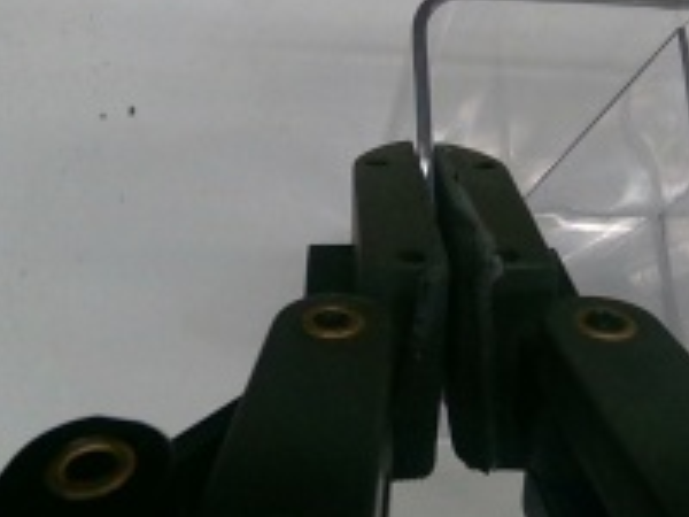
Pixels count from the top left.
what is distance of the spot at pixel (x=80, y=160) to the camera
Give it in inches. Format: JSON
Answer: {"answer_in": 8.0}
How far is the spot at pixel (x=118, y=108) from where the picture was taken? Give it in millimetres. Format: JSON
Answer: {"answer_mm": 208}
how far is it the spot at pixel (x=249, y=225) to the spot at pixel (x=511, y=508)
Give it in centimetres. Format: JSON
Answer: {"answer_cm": 9.8}
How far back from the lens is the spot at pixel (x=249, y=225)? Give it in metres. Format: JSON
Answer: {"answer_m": 0.202}
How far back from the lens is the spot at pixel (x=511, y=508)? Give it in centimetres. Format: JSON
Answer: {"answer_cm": 18.8}
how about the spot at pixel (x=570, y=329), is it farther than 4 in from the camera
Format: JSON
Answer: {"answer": false}
